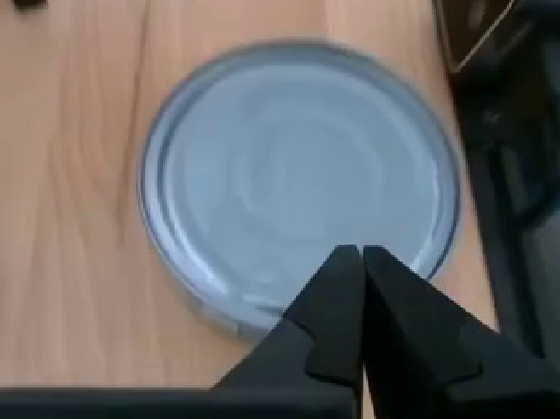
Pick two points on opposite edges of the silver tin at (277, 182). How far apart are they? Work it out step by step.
Physical size: about 8.8 cm
Edges: (148, 230), (439, 123)
Size in the image = sqrt((439 - 148)^2 + (230 - 123)^2) = 310 px
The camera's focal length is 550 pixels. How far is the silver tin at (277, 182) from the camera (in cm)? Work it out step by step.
Distance = focal length * physical size / size in the image = 550 * 8.8 / 310 = 15.6 cm
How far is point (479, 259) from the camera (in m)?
0.180
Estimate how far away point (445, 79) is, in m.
0.209
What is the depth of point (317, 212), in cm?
14.6
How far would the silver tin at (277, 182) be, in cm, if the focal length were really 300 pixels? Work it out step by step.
Distance = focal length * physical size / size in the image = 300 * 8.8 / 310 = 8.5 cm
